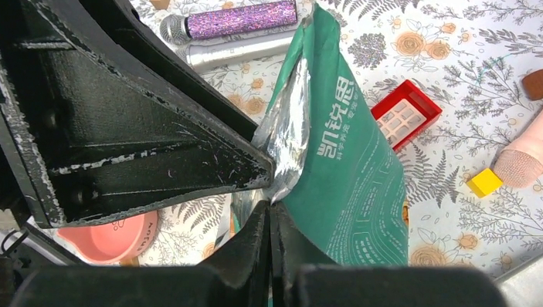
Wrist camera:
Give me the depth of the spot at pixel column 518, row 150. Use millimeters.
Roughly 382mm.
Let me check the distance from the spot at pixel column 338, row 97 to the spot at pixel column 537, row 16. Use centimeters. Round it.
Roughly 50cm.
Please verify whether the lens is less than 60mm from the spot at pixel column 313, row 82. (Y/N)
N.
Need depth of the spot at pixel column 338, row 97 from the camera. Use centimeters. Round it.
Roughly 14cm.
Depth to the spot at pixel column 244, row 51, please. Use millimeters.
Roughly 538mm.
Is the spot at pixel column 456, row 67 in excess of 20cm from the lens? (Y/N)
Y.
